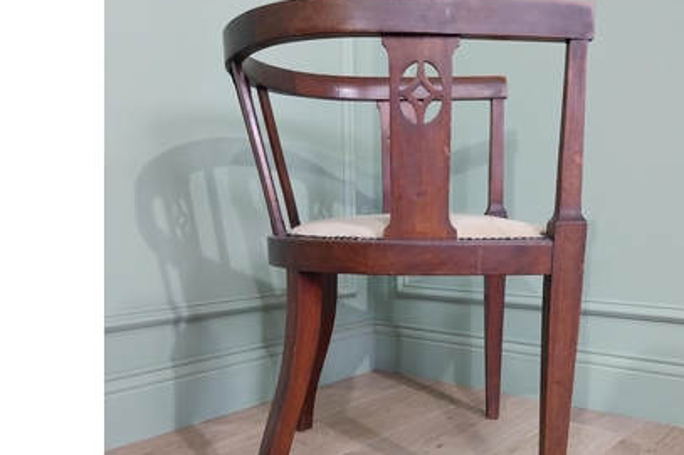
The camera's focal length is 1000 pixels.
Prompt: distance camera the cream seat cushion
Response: About 1.55 m.

